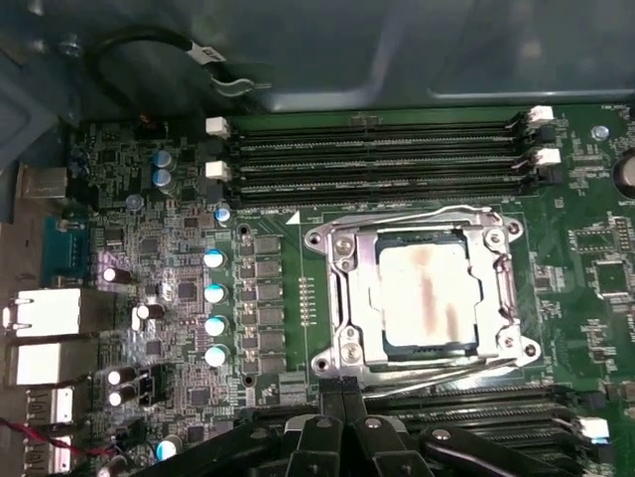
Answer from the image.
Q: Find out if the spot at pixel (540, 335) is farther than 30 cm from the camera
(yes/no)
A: No.
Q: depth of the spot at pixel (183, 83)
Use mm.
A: Approximately 165 mm.
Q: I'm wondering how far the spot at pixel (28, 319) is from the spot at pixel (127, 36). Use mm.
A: Approximately 106 mm.
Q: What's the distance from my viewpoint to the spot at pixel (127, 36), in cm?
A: Approximately 13.0 cm.
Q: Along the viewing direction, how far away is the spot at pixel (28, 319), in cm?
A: Approximately 14.2 cm.
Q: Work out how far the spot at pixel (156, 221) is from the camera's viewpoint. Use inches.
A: Approximately 7.1 in.
